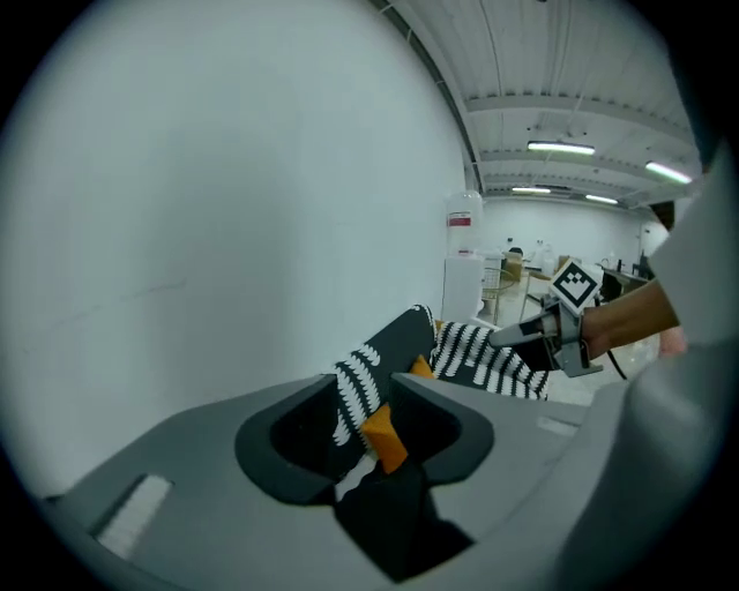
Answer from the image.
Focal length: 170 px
Q1. Would you say pixel (x=498, y=194) lies more than 80 inches from where the camera is? (yes/no)
A1. yes

Q2. As seen in the photo, which lies farther from the camera: pixel (x=357, y=186) or pixel (x=290, y=192)?
A2. pixel (x=357, y=186)

Q3. i need the depth for pixel (x=331, y=300)
A3. 17.2 inches

Q4. Order pixel (x=273, y=351) and pixel (x=506, y=177) by distance to the camera: which is closest?
A4. pixel (x=273, y=351)

Q5. Tell me the distance between pixel (x=357, y=186) and pixel (x=498, y=194).
A5. 276.5 inches

Q6. Find the distance between pixel (x=387, y=208) and the camera.
A6. 23.1 inches

Q7. Determine the distance from pixel (x=506, y=177) to pixel (x=387, y=208).
A7. 218.7 inches

